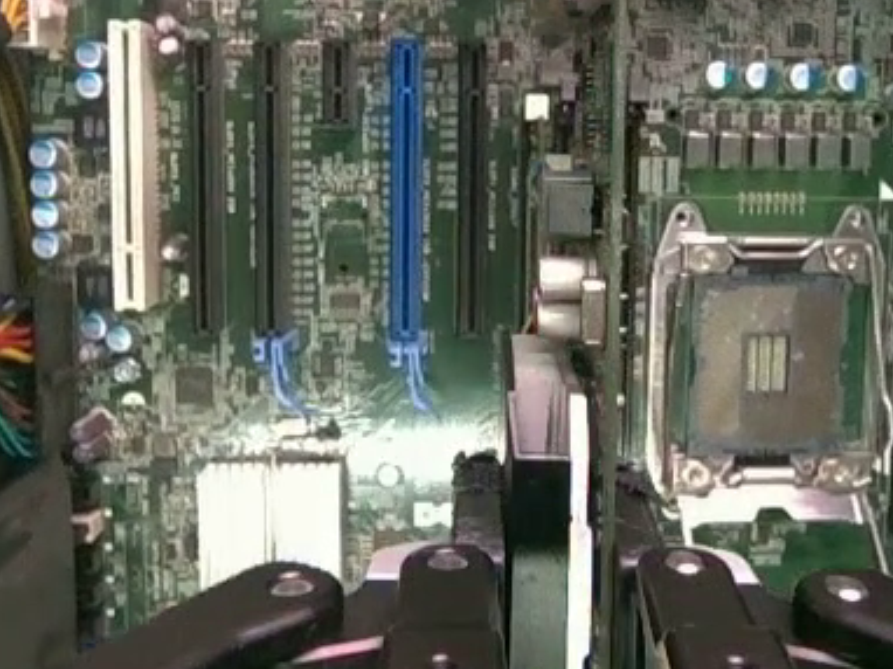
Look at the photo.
Query: Horizontal direction for moving the motherboard at (333, 171) to the square CPU socket? (left/right)
Result: Right
Query: vertically in the picture, does the square CPU socket go down or up to reach the motherboard at (333, 171)?
Result: Up
Query: Is the square CPU socket too wide to grasp if the fingers open to 12 centimeters? Write 1 for yes and 0 for no.
Result: 0
